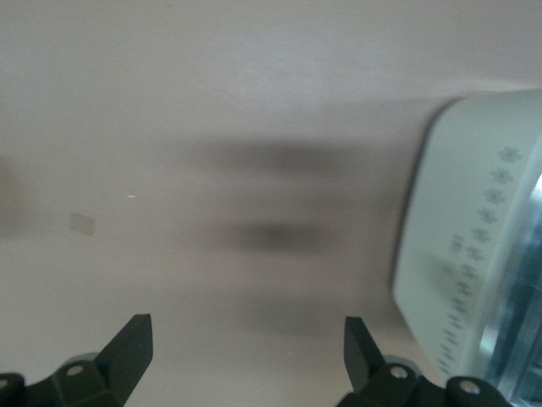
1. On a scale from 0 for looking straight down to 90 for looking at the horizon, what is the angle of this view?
Approximately 16°.
